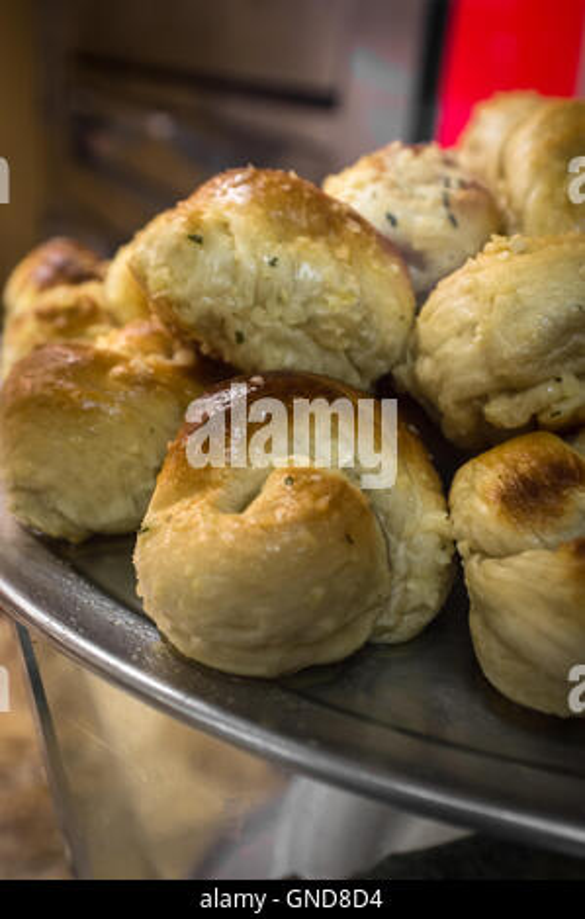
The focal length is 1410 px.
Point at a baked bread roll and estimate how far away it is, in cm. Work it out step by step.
Pixel: (288, 546)
Edges: (135, 550), (449, 542)
Size in pixels = sqrt((449 - 135)**2 + (550 - 542)**2) = 314 px
Real size ~ 7.0 cm
Depth = focal length * real size / size in pixels = 1410 * 7.0 / 314 = 31.4 cm
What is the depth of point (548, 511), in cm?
31.6
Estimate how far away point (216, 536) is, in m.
0.31
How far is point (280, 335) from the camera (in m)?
0.36
